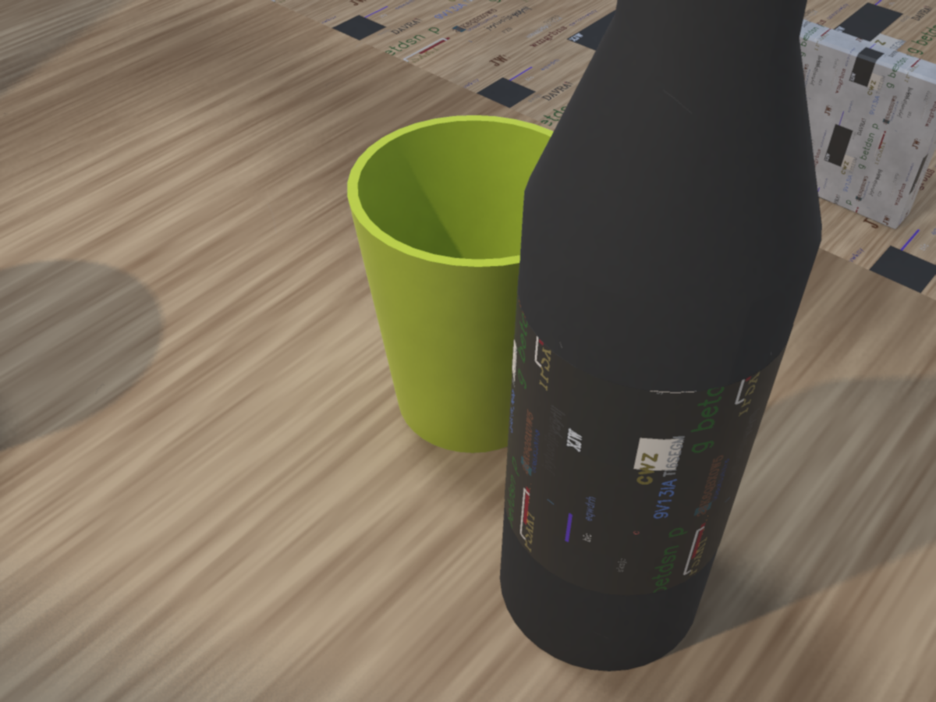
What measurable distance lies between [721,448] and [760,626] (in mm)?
99

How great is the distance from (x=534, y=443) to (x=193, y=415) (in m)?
0.160

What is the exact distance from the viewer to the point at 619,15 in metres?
0.168

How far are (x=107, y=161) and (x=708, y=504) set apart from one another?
338mm

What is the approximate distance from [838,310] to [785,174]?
229mm

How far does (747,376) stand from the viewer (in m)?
0.197

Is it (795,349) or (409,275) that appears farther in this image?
(795,349)

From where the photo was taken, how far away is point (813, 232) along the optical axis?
186 millimetres

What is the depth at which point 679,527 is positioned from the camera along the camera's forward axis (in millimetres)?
229

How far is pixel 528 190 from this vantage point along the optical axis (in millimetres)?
199

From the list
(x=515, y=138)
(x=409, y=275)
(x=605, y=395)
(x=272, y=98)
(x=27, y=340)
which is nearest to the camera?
(x=605, y=395)

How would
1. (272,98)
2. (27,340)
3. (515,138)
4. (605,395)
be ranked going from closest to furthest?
(605,395) < (515,138) < (27,340) < (272,98)

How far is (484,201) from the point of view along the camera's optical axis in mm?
327

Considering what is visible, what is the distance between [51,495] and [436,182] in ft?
0.526

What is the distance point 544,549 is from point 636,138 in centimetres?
11.8

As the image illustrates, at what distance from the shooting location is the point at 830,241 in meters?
1.548

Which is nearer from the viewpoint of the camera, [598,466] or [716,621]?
[598,466]

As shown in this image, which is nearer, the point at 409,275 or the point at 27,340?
the point at 409,275

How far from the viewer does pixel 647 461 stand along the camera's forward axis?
210mm

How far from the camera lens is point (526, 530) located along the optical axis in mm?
251

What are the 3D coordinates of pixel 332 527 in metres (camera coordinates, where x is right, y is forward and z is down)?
(-0.043, 0.309, 0.056)

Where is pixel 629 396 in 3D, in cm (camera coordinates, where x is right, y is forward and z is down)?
(3.2, 19.7, 0.9)

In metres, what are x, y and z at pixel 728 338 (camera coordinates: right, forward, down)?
(0.049, 0.186, -0.002)
